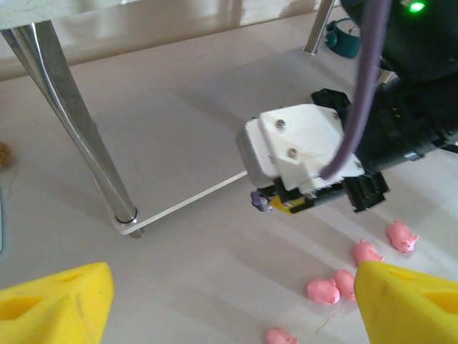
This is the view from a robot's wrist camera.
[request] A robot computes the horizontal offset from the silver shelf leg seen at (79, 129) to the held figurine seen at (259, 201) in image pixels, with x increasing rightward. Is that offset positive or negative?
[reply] Positive.
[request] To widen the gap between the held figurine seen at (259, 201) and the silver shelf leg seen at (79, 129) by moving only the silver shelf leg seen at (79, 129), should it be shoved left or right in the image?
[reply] Left.
